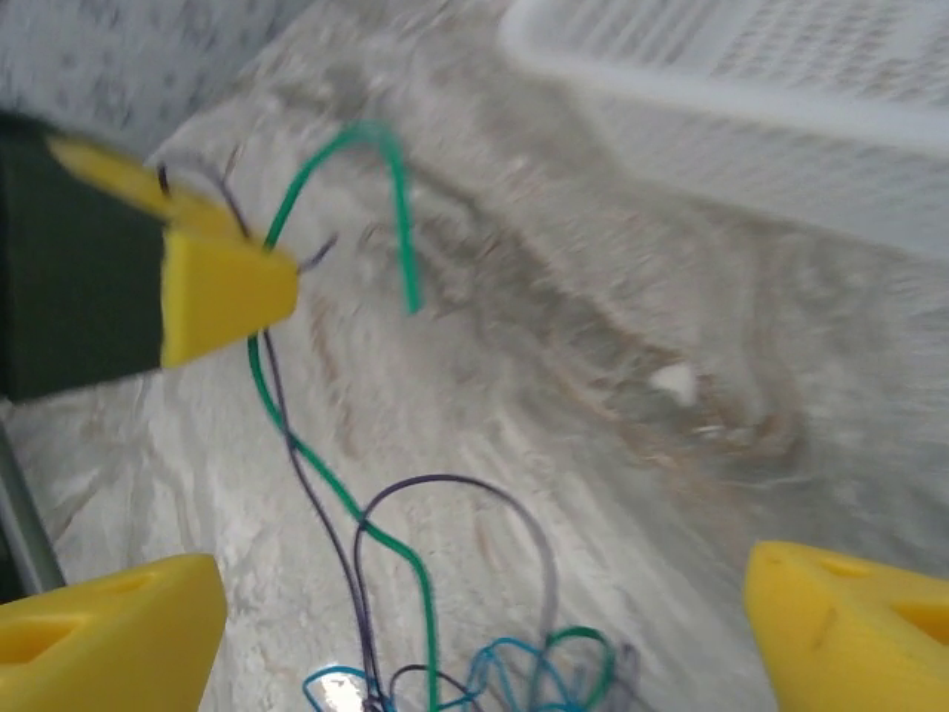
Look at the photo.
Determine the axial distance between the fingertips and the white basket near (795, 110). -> around 12.4 centimeters
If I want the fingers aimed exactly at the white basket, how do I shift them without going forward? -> right 9.9 centimeters, up 6.5 centimeters
